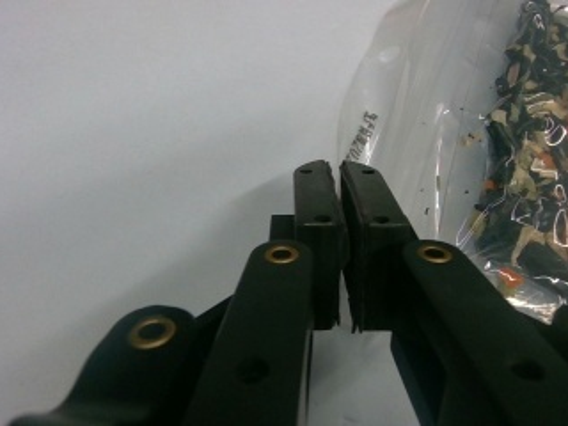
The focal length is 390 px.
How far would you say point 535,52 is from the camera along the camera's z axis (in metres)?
0.136

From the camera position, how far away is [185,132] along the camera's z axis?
11.7 centimetres

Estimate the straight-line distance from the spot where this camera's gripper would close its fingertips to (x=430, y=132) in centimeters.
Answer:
3.9

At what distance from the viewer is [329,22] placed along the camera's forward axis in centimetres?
14.9

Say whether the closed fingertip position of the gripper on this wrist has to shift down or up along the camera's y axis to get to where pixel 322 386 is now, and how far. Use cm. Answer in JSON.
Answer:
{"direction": "down", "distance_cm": 4.6}

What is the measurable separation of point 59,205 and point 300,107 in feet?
0.248

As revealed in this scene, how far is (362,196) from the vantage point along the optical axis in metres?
0.085

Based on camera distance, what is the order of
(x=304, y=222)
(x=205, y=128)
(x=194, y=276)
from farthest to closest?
1. (x=205, y=128)
2. (x=194, y=276)
3. (x=304, y=222)

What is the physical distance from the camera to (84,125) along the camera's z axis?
114 mm

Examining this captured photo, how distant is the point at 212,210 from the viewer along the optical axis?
108mm

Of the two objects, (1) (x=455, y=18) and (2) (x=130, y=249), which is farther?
(1) (x=455, y=18)

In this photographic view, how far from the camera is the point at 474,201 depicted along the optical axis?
0.104m

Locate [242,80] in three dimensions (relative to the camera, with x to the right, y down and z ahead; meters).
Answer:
(-0.014, -0.044, 0.129)

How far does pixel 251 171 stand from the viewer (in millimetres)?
115

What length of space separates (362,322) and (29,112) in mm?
107

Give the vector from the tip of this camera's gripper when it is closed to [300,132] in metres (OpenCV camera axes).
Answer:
(-0.006, -0.021, 0.016)

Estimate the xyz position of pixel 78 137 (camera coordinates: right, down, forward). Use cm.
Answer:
(-5.7, -2.1, 11.2)

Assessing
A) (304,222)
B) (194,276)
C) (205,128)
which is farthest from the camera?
(205,128)

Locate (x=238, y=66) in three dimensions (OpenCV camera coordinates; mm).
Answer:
(-15, -50, 132)

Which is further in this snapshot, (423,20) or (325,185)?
(423,20)

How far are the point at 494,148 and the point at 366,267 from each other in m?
0.068

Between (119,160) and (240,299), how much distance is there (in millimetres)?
68

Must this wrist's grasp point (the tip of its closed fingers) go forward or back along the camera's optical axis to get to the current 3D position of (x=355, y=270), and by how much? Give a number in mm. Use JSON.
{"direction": "back", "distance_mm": 26}

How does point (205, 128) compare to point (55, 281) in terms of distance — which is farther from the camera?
point (205, 128)

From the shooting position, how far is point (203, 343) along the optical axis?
0.061 metres

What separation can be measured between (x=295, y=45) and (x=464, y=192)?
81 mm

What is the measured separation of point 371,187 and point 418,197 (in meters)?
0.022
